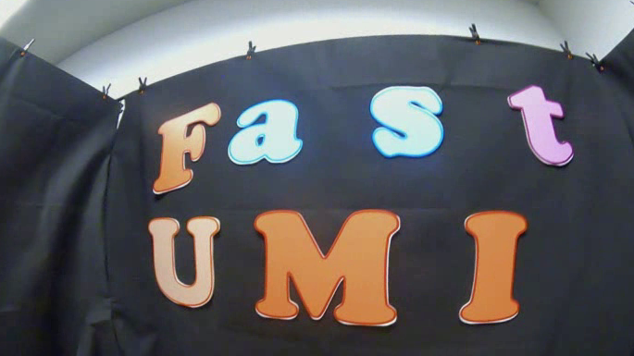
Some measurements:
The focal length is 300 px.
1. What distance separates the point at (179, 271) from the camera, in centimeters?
That's 88 centimeters.
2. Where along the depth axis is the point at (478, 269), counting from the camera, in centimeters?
Estimated at 61 centimeters.
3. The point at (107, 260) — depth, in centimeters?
Roughly 102 centimeters from the viewpoint.
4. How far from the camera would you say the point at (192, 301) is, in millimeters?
Its depth is about 822 millimeters.
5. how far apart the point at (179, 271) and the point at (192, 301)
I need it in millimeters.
I'd say 126 millimeters.
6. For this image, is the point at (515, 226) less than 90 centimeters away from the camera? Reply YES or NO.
YES
